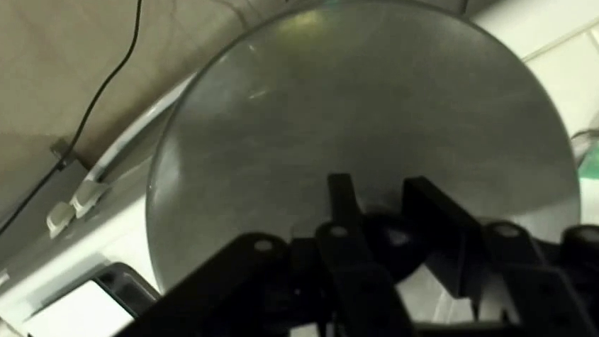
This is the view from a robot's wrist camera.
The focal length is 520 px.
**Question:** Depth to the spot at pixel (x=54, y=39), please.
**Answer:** Estimated at 175 cm.

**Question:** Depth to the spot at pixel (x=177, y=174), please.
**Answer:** Estimated at 17 cm.

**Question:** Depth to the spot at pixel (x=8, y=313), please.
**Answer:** Estimated at 77 cm.

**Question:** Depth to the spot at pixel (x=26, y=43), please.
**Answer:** Estimated at 180 cm.

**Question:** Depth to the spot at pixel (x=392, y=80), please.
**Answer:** Estimated at 17 cm.

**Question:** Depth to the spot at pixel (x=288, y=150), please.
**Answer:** Estimated at 17 cm.

